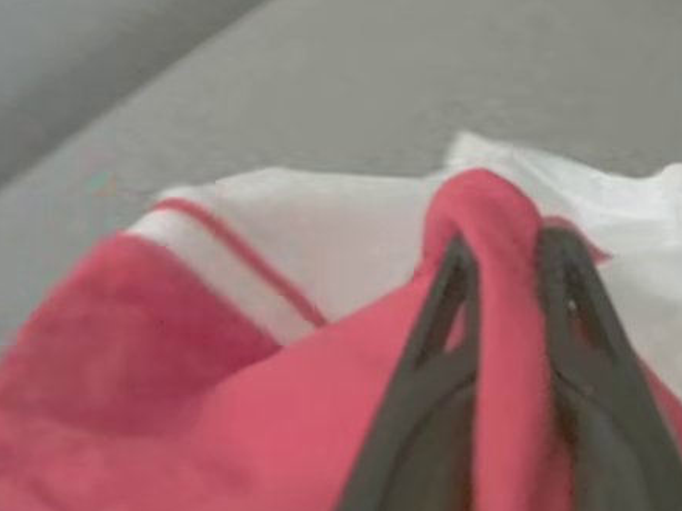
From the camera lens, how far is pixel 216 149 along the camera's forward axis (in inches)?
12.00

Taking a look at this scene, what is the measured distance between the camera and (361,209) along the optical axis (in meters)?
0.181

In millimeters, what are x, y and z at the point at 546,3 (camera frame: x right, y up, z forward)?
(91, 113, 322)

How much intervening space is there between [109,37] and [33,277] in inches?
11.06

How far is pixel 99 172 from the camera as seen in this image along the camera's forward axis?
12.78 inches

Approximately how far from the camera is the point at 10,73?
1.633 ft

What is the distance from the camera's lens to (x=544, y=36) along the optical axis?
0.300 metres

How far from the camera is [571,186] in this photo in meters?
0.212

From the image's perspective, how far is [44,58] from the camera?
0.503 metres

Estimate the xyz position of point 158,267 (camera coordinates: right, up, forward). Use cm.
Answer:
(-3.5, -0.2, 16.4)

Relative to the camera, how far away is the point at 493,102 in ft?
0.901

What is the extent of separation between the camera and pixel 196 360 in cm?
16.8

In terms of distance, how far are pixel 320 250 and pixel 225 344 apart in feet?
0.093

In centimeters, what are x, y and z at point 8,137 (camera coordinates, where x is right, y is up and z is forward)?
(-18.7, 7.0, 48.0)
